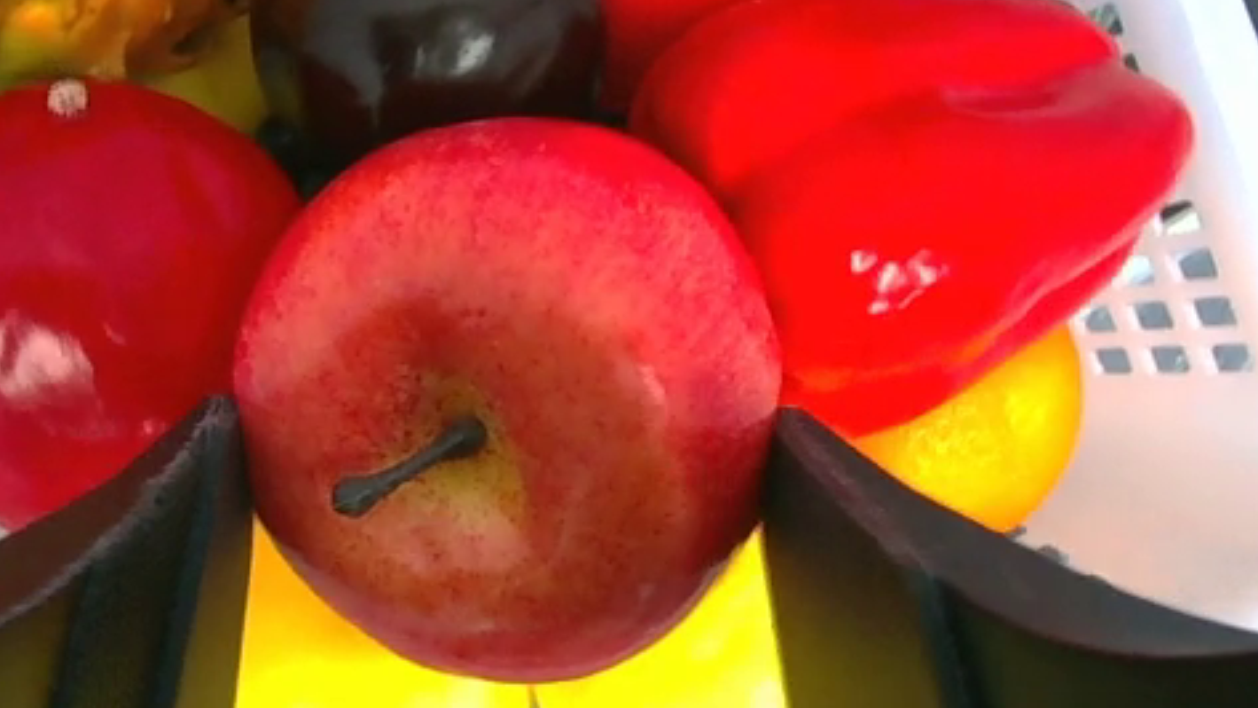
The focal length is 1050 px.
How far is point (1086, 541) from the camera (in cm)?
22.9
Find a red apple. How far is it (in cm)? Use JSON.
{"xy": [511, 350], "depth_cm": 12.2}
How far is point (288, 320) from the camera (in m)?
0.130
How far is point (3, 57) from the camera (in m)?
0.176
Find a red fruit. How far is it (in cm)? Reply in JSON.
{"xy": [54, 264], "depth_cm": 15.1}
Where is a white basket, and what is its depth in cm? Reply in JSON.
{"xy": [1224, 491], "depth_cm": 21.3}
